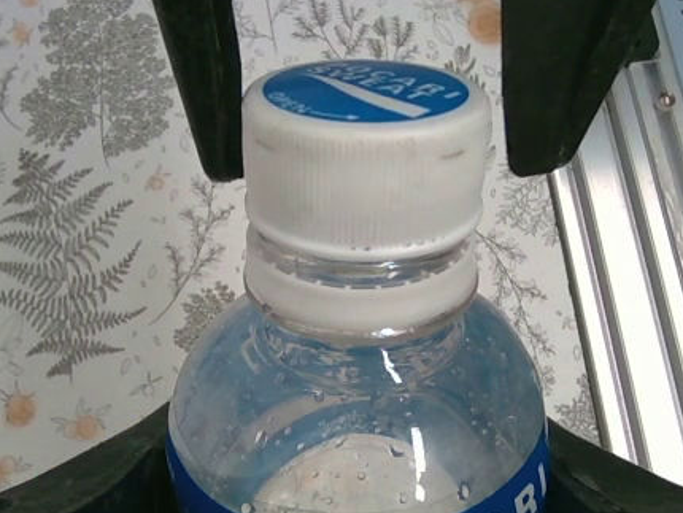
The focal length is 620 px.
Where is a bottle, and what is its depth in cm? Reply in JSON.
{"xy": [361, 455], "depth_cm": 7.9}
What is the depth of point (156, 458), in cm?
9.4
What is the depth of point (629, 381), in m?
0.346
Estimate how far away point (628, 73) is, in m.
0.390
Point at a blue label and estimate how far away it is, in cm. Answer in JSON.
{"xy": [347, 91], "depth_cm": 7.1}
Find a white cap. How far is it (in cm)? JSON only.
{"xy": [364, 153], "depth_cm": 6.3}
